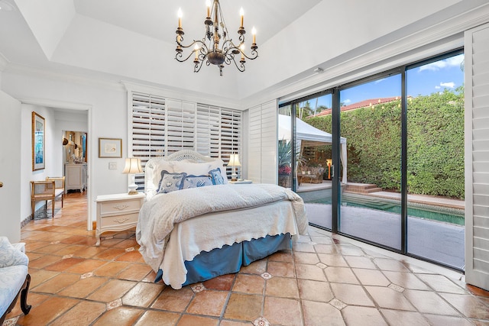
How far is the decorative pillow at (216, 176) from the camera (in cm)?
342.2
